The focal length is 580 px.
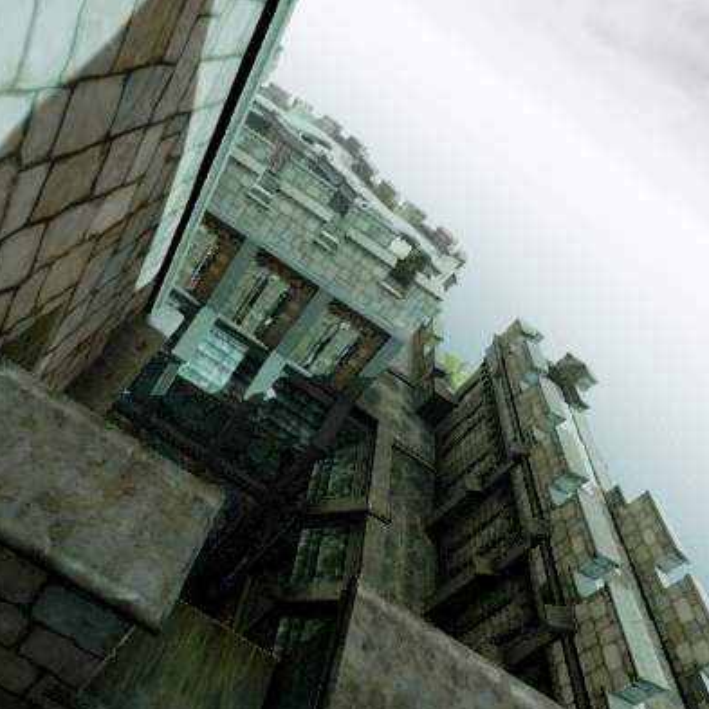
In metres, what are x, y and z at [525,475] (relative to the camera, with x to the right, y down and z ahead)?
(5.08, 3.67, 18.62)

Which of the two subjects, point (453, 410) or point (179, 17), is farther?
point (453, 410)

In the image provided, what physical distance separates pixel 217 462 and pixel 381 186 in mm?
35261

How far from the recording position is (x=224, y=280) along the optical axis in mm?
21128

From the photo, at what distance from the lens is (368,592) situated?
9.16ft

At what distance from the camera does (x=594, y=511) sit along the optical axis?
16016mm

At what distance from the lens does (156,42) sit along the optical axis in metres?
2.19

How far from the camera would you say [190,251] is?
2096 centimetres

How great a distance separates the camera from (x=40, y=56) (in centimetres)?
152

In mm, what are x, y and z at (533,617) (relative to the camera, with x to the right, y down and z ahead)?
(4350, 6600, 15383)

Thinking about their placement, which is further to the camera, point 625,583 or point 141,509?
point 625,583

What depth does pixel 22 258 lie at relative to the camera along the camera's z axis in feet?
7.26

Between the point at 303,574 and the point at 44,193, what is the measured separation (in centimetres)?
1775

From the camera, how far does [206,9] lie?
2.50 metres

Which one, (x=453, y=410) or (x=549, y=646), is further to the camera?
(x=453, y=410)

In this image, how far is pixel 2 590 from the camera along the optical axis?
221cm

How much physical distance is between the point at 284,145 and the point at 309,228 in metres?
35.7

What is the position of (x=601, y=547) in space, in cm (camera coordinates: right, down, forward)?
(577, 460, 1483)

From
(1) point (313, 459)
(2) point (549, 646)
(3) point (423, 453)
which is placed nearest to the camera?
(2) point (549, 646)

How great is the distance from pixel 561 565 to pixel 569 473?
2.86 m

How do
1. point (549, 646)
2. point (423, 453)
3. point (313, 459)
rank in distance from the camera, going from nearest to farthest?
1. point (549, 646)
2. point (313, 459)
3. point (423, 453)

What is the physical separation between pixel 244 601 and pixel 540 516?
10.6m

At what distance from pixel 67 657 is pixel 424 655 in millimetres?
1603
